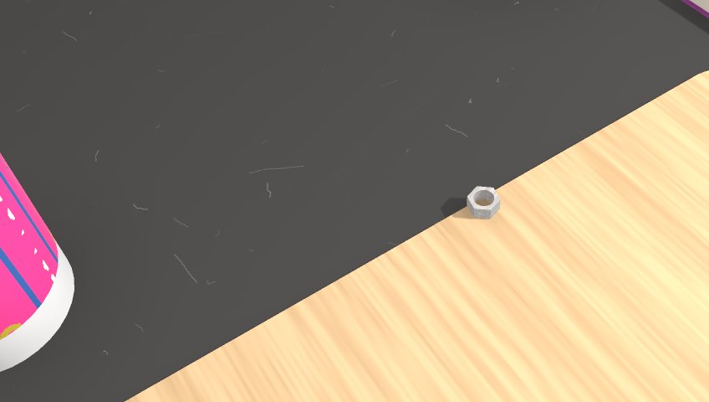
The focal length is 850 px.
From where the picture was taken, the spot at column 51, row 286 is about 267 mm away.
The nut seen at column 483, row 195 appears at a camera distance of 288 mm.
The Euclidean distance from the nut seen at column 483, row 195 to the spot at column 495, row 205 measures 8 mm.
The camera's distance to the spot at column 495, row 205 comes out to 281 mm.
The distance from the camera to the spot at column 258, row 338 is 264 mm.
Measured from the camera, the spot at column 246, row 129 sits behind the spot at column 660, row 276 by 58 mm.
